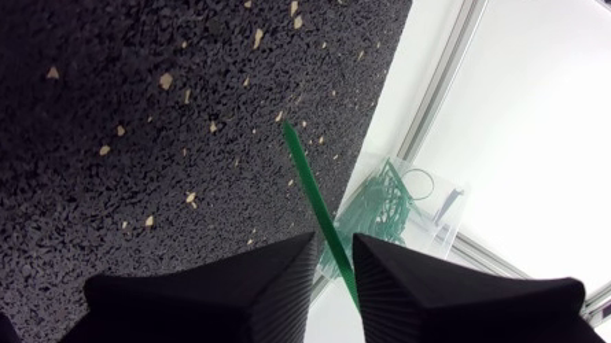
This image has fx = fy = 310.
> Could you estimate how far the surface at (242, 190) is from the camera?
Roughly 163 mm.
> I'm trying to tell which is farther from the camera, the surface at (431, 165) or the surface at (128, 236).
The surface at (431, 165).
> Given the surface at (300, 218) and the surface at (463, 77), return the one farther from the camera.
The surface at (463, 77).
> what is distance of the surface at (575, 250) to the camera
Roughly 559 mm.
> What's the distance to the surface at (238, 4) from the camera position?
Roughly 88 mm.
